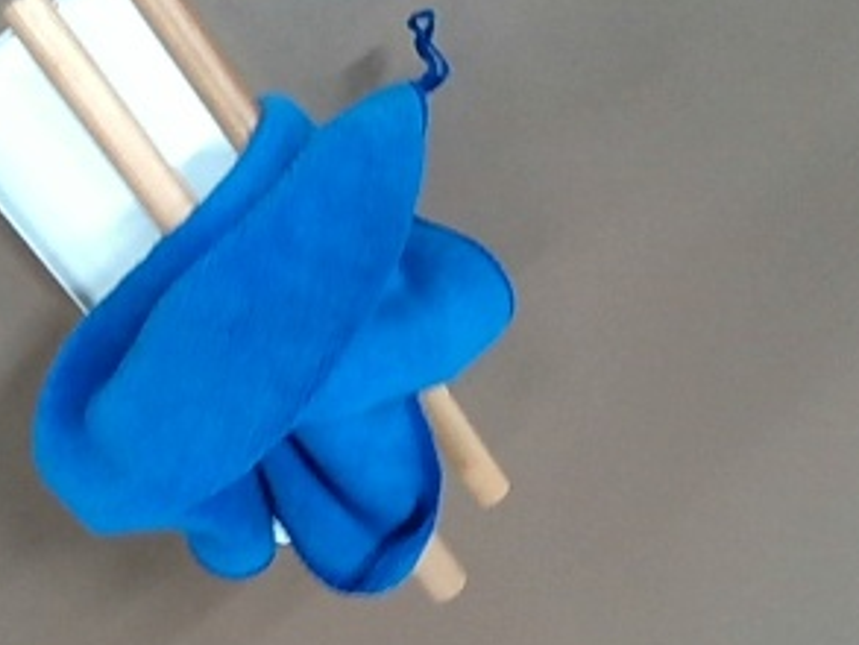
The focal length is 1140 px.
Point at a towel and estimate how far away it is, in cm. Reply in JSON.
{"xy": [233, 394], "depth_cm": 34.4}
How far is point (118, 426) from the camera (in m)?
0.359
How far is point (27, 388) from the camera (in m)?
0.466
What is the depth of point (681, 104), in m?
0.552
